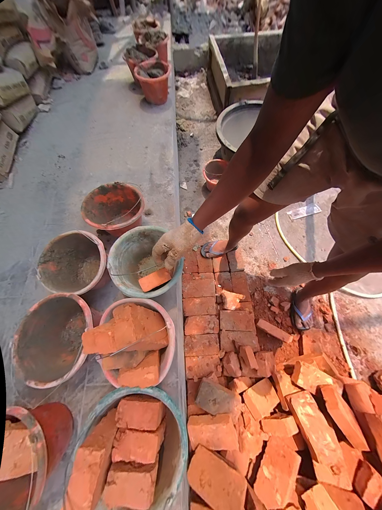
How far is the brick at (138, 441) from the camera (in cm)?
39.4
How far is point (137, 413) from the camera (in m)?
0.388
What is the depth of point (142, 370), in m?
0.426
